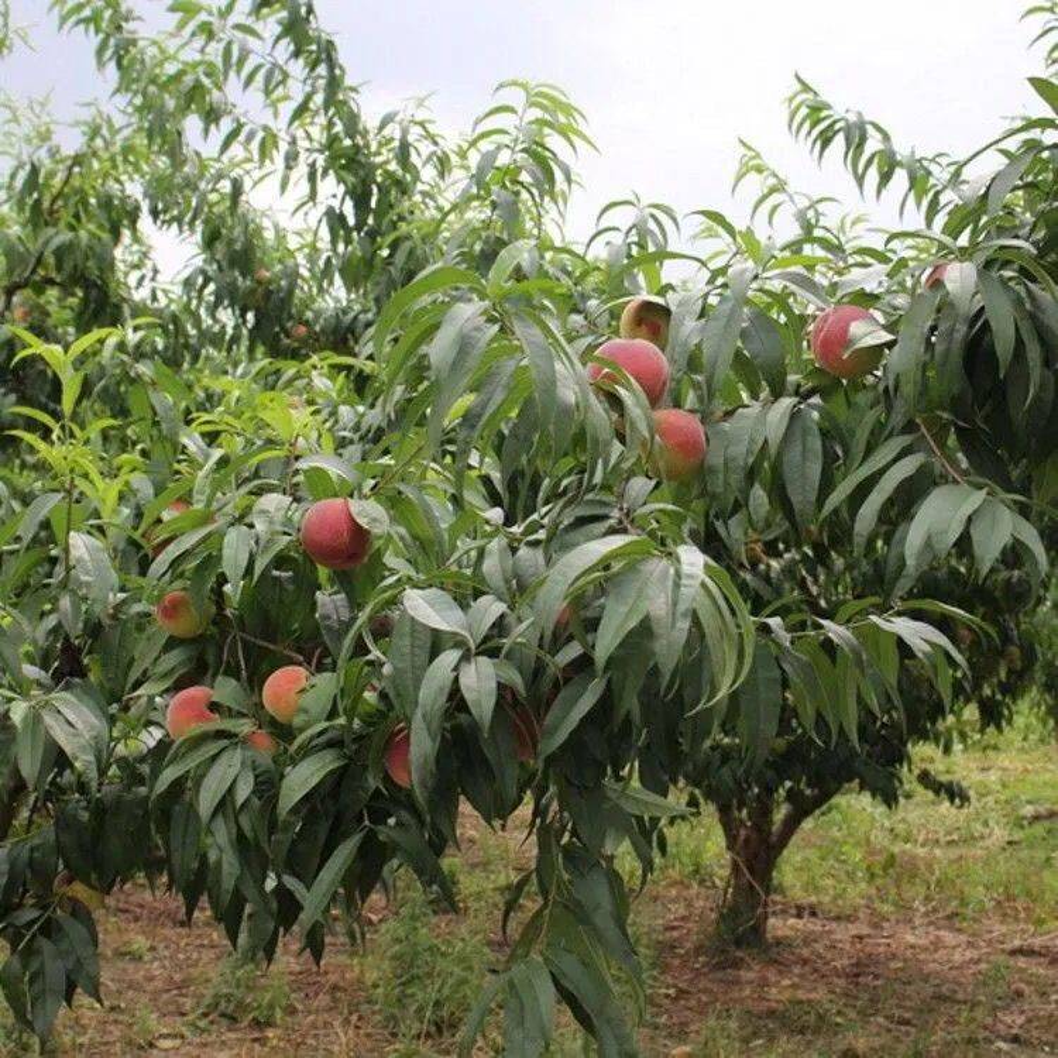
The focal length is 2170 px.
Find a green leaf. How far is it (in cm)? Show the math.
Position in the image: (430, 720)
Edge pixels: (423, 806), (445, 651)
Span in the image = sqrt((445 - 423)^2 + (806 - 651)^2) = 157 px
Actual span ≈ 15.3 cm
Depth = focal length * actual span / span in the image = 2170 * 15.3 / 157 = 211.5 cm
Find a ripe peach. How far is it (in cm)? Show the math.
Position in the image: (635, 366)
Edge pixels: (598, 350), (667, 380)
Span in the image = sqrt((667 - 598)^2 + (380 - 350)^2) = 75 px
Actual span ≈ 7.9 cm
Depth = focal length * actual span / span in the image = 2170 * 7.9 / 75 = 228.6 cm
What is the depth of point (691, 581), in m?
2.03
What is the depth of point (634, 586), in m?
2.05
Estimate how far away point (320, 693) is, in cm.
230.4
